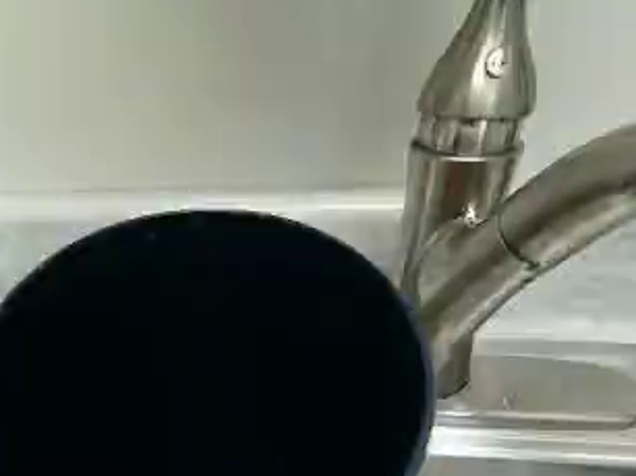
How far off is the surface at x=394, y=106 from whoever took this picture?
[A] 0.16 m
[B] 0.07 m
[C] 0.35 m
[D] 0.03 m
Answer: [C]
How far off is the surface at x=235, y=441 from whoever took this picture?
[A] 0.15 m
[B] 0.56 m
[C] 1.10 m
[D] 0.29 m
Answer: [A]
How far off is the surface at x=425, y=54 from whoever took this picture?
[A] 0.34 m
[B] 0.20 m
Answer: [A]
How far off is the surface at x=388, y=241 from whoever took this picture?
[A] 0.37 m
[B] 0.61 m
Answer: [A]
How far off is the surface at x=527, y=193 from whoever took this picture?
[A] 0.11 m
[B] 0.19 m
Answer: [B]
